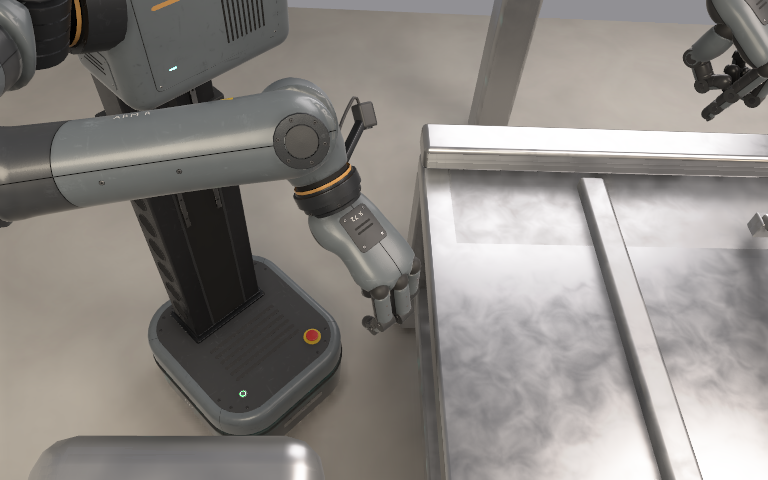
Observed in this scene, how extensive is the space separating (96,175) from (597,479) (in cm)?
93.6

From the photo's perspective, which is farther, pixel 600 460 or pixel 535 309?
pixel 535 309

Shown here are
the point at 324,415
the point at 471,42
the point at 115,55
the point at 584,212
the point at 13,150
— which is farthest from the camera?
the point at 471,42

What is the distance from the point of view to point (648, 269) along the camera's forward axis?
1317 millimetres

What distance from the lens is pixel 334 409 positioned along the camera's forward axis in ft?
5.941

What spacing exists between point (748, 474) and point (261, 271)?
1.275 meters

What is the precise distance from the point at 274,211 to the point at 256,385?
842mm

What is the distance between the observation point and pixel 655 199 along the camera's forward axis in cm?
144.7

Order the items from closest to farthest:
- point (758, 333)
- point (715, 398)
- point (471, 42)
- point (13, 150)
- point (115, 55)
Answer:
point (13, 150) < point (115, 55) < point (715, 398) < point (758, 333) < point (471, 42)

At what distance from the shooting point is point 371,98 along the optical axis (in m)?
2.696

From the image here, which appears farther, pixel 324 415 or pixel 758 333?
pixel 324 415

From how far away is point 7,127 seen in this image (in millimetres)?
453

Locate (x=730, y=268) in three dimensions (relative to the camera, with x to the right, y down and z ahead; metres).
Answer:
(0.754, 0.062, 1.332)

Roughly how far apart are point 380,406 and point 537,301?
75.8 centimetres

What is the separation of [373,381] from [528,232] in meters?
0.768

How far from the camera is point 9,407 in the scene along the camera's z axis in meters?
1.758

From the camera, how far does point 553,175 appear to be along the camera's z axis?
58.11 inches

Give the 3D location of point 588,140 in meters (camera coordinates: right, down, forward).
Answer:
(0.487, -0.237, 1.456)

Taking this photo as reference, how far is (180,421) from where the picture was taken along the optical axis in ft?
5.780

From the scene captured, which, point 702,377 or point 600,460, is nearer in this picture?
point 600,460

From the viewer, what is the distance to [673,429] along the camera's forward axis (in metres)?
1.066

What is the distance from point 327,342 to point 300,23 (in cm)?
192.4

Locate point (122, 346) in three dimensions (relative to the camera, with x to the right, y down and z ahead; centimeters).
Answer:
(-81.0, 33.0, 189.5)
